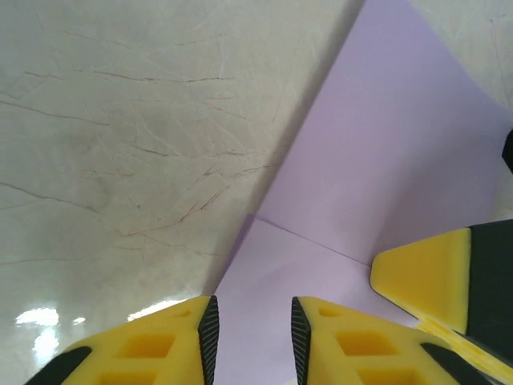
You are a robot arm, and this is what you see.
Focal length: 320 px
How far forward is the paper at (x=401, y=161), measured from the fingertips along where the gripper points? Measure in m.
About 0.069m.
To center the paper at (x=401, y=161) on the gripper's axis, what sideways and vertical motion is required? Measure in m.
Right 0.069m, up 0.022m.
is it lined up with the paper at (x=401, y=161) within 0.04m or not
No.
